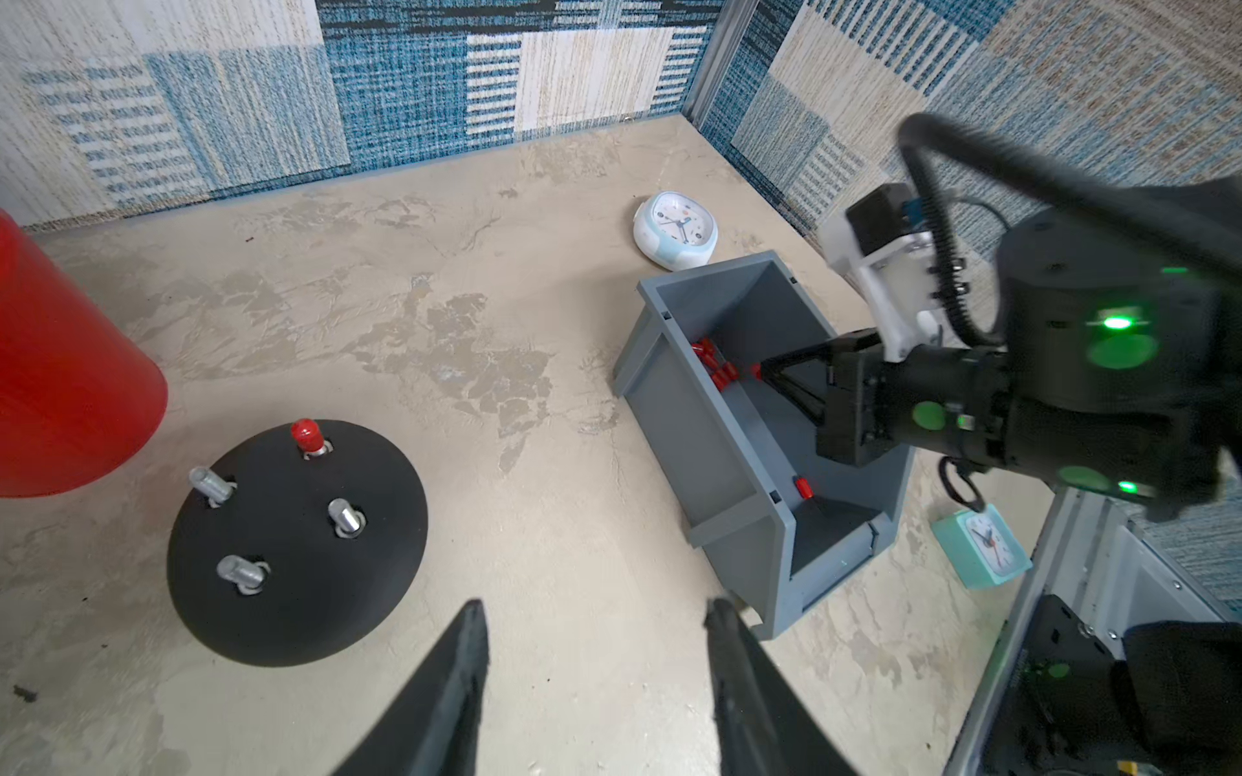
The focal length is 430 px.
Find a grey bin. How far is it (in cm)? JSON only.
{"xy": [731, 440], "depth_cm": 28.2}
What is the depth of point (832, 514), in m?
0.383
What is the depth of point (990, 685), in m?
0.367
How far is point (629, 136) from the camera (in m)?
0.644
